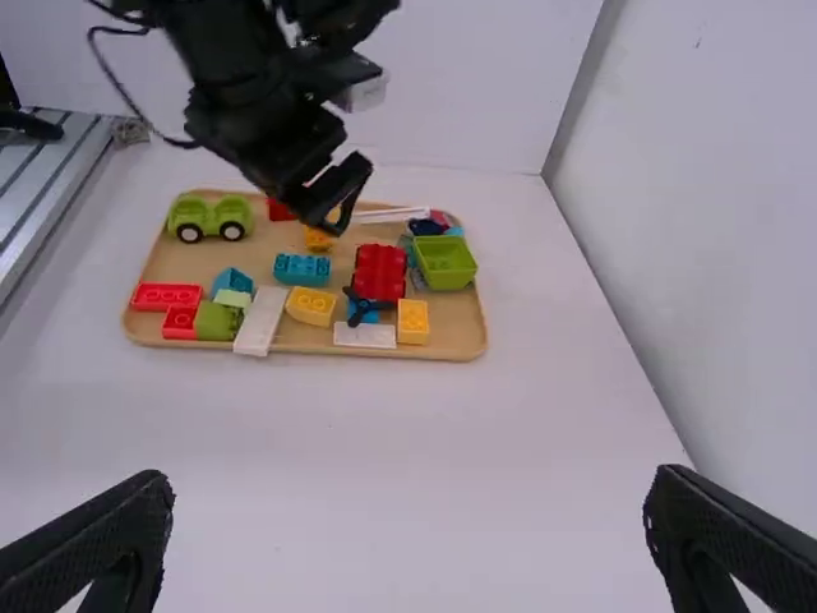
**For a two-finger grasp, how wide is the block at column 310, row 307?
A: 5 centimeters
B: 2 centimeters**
A

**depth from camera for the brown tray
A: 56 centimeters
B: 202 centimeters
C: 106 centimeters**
A

